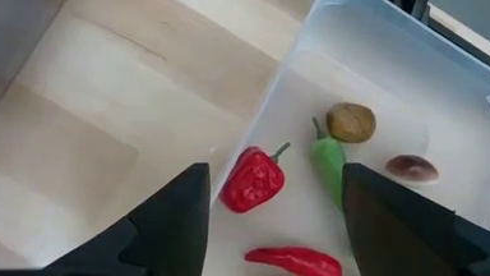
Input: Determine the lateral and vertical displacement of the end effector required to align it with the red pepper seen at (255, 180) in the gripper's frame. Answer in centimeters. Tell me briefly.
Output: The gripper should go 0.6 cm left and 5.3 cm down.
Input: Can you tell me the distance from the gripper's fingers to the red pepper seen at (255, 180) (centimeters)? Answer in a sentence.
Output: The gap between the jaw tips and the red pepper seen at (255, 180) is about 10.8 cm.
